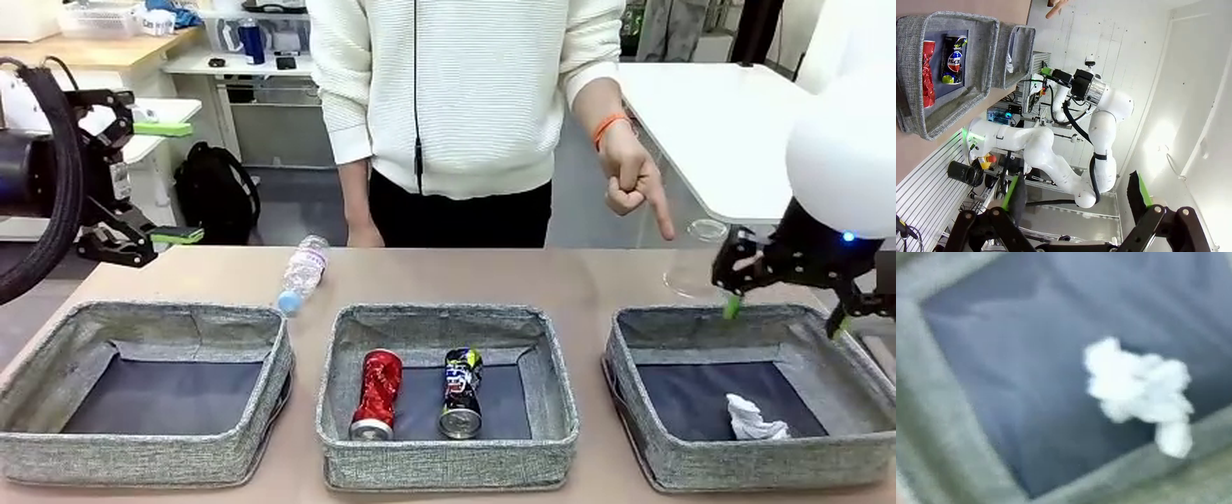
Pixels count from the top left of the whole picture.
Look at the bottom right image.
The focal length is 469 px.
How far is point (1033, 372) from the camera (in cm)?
31.9
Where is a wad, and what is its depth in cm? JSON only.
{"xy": [1143, 390], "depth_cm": 28.7}
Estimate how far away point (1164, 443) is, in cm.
29.2
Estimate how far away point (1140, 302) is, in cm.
30.6
